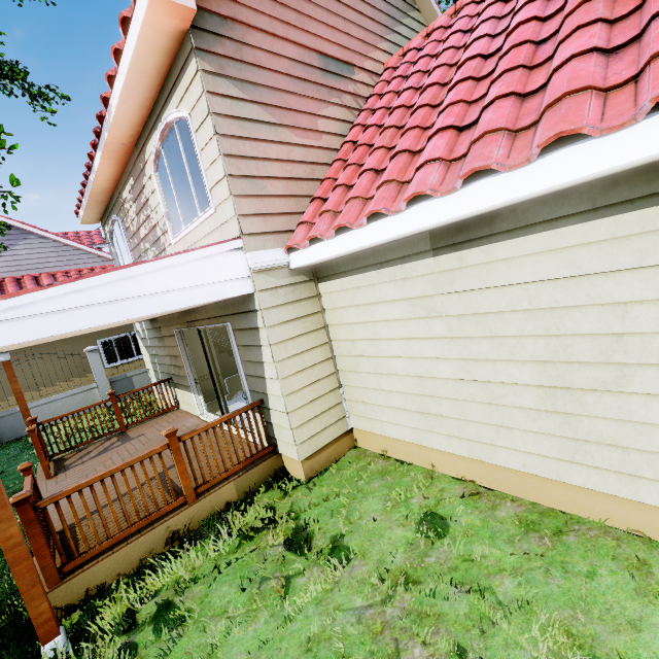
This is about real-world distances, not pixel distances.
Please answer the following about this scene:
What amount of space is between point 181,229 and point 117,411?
4922mm

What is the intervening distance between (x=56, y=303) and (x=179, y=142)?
3.17m

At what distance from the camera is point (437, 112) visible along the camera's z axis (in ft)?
12.4

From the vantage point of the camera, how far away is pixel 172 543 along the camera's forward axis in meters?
4.10

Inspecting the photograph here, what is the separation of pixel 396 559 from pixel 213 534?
212cm

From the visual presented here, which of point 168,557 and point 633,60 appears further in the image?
point 168,557

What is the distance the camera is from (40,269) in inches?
657

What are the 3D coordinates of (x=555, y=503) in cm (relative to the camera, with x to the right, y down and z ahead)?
(231, 177, 337)

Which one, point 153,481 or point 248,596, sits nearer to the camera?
point 248,596

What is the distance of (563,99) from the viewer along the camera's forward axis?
7.55 feet

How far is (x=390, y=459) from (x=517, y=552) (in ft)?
6.77

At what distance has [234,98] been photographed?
4.30 metres

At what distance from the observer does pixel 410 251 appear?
379cm

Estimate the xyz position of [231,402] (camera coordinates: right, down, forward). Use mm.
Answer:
(-2495, 1842, 8359)

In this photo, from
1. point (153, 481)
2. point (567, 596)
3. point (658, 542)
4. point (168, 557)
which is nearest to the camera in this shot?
point (567, 596)

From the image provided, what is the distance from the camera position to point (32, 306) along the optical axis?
9.73 ft

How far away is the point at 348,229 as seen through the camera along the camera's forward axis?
4.27 meters

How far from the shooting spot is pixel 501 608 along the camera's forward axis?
2.58m

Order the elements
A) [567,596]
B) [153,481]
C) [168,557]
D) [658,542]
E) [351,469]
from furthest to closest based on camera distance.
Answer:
[153,481] > [351,469] > [168,557] > [658,542] > [567,596]

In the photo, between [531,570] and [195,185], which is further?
[195,185]

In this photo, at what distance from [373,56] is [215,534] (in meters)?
8.25

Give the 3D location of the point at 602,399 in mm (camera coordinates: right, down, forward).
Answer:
(2343, 596, 2824)

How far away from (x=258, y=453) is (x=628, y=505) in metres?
4.26
